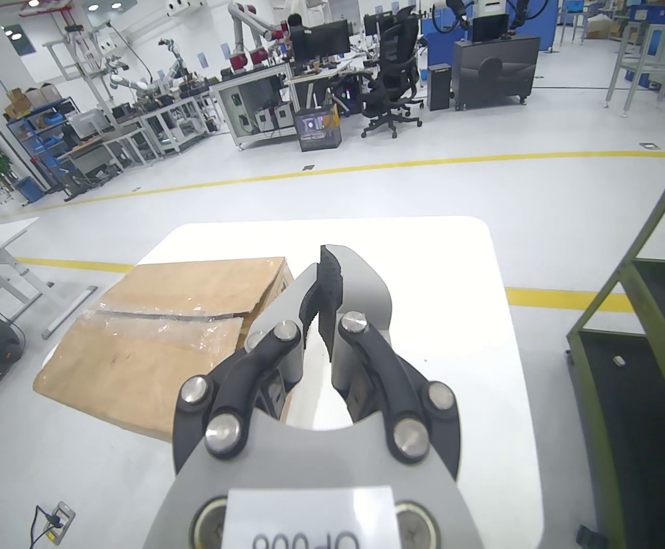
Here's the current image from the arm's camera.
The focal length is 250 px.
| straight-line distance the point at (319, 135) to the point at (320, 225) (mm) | 2673 |
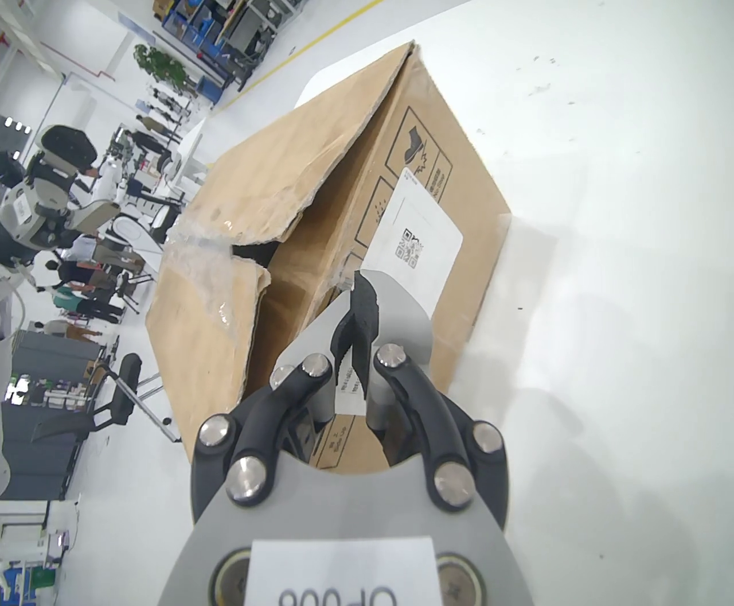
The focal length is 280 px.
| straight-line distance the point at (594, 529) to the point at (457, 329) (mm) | 143 |
